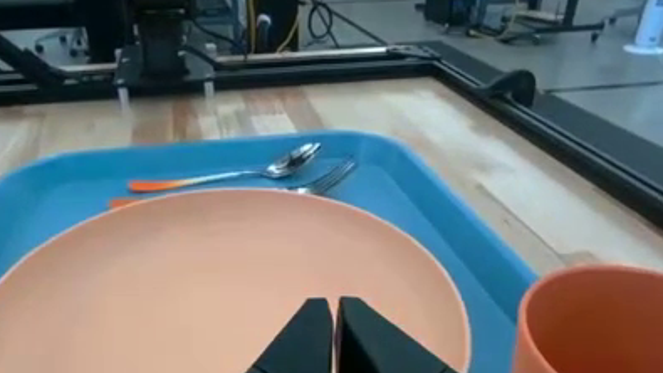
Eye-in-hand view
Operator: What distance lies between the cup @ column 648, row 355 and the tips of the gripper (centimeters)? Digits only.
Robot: 16.8
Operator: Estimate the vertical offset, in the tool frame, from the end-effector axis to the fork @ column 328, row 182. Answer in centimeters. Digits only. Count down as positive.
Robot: 6.7
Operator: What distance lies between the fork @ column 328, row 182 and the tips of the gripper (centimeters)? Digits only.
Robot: 35.9
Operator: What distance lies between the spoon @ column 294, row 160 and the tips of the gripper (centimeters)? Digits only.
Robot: 38.1
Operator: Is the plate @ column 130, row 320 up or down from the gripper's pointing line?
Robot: down
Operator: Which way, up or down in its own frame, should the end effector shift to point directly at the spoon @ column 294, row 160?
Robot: down
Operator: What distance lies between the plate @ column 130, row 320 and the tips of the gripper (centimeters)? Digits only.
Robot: 22.8
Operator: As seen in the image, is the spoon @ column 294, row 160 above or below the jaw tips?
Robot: above
